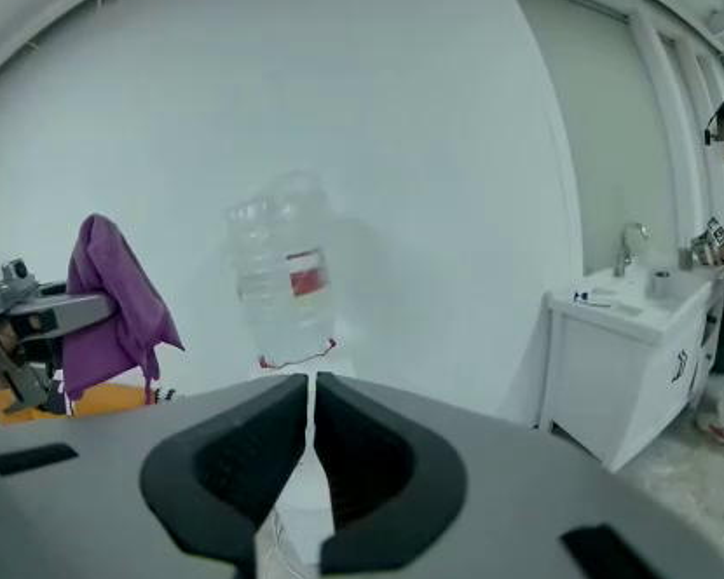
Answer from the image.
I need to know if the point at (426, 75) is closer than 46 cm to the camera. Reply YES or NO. NO.
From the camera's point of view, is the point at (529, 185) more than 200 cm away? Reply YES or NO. NO.
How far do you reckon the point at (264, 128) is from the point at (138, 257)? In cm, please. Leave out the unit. 74.7
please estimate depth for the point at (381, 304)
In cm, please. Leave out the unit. 100.8
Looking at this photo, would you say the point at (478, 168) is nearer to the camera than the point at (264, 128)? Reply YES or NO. NO.
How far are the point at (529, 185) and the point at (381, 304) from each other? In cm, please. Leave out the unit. 81.1
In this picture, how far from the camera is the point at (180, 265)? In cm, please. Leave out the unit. 87.9
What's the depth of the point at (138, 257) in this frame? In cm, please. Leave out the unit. 84.6
